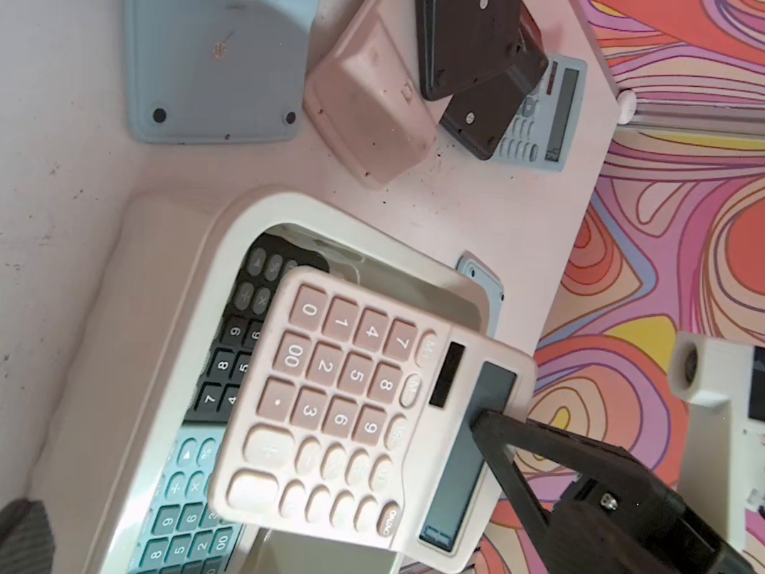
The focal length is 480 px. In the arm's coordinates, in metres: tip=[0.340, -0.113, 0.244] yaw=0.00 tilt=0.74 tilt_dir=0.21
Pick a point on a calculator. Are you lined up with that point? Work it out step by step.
Calculator: pixel (340, 416)
Spot straight below the gripper: (41, 251)
Gap right in the picture ≈ 0.088 m
Gap up in the picture ≈ -0.065 m
Picture right, in the arm's axes = (cos(yaw), sin(yaw)) = (cos(0.00), sin(0.00)) = (1.000, 0.000)
Picture up, in the arm's axes = (-sin(yaw), cos(yaw)) = (0.000, 1.000)
Move = gap right × picture right + gap up × picture up = 0.088 × (1.000, 0.000) + (-0.065) × (0.000, 1.000) = (0.088, -0.065) m
Target = tip + move = (0.340, -0.113) + (0.088, -0.065) = (0.428, -0.178) m
Length of the move = √(0.088² + (-0.065)²) = 0.109 m
Lined up (within 0.02 m)? 0.109 ≥ 0.02, so no
